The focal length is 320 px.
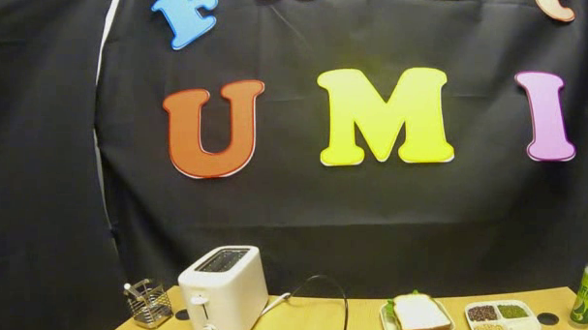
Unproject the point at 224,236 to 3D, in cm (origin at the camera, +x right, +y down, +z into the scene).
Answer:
(-19.7, 21.5, 81.7)

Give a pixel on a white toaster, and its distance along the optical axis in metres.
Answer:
(223, 290), 0.501 metres

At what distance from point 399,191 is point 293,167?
278 millimetres

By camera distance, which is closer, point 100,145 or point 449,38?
point 449,38

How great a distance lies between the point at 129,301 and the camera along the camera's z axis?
1.783ft

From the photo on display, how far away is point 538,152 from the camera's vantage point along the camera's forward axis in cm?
63.3

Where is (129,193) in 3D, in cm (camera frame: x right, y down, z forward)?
(-52.0, 7.3, 87.3)

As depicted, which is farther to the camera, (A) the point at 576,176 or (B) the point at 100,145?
(B) the point at 100,145

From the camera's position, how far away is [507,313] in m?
0.45

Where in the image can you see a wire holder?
(148, 303)

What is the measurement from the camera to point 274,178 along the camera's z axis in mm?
800

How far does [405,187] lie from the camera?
28.87 inches

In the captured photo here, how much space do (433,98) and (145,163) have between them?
831 millimetres

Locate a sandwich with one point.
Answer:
[416,316]

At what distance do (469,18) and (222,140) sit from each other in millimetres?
817

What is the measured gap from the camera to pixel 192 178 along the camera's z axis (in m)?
0.84

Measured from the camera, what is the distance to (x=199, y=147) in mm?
839

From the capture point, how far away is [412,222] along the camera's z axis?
0.72m

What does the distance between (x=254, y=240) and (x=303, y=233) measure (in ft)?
0.45

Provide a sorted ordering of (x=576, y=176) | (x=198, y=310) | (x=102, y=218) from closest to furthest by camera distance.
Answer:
(x=198, y=310) < (x=576, y=176) < (x=102, y=218)
